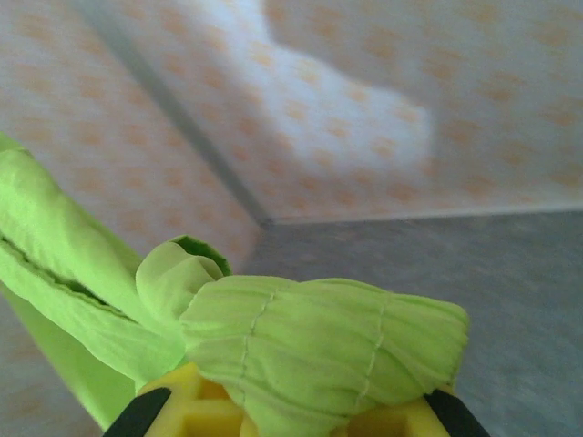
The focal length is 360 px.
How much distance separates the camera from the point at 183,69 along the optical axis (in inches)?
29.57

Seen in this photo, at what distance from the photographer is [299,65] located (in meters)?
0.634

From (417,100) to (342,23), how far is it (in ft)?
0.568

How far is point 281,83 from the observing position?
67.7 cm

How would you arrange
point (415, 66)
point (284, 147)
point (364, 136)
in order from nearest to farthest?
point (415, 66), point (364, 136), point (284, 147)

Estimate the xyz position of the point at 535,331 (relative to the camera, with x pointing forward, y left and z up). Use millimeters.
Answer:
(476, -324, -157)

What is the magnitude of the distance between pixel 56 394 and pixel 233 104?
64.8 centimetres

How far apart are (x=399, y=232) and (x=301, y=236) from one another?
0.254 metres

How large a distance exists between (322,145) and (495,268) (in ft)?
1.297

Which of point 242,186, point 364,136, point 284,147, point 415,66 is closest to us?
point 415,66

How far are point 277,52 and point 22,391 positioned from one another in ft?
2.379

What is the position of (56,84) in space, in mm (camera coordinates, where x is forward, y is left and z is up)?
(656, 445, 244)

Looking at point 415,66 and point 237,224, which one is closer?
point 415,66

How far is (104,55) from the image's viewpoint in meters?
0.726

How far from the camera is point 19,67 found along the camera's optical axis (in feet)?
2.018

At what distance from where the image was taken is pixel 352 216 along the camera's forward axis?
2.772 feet

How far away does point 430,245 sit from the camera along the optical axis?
2.184 feet

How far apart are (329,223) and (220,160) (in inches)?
12.68

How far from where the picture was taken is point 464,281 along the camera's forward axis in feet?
1.903

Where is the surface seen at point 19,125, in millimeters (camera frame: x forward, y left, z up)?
(611, 477, 156)

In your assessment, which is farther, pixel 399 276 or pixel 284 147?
pixel 284 147

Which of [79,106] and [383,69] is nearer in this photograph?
[383,69]

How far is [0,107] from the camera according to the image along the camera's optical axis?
59.2cm
